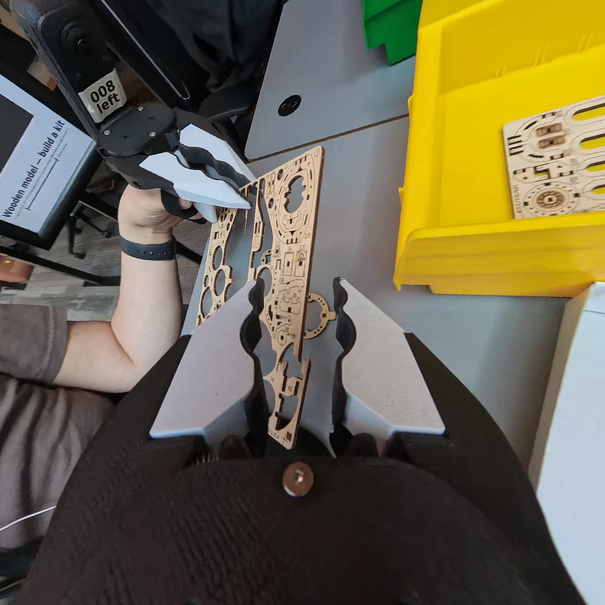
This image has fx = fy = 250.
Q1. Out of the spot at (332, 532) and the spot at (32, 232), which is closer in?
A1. The spot at (332, 532).

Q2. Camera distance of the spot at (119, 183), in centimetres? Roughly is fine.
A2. 230 cm.

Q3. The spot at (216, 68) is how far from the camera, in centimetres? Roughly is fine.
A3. 61 cm.

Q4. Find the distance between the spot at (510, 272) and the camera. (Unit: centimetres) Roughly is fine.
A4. 12 cm.

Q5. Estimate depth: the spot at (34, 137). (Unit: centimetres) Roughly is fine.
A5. 40 cm.

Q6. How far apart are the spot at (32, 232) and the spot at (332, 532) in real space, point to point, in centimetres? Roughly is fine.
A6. 65 cm.

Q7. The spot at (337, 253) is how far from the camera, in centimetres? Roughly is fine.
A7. 23 cm.

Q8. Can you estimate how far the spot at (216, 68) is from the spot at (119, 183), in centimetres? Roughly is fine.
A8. 229 cm.

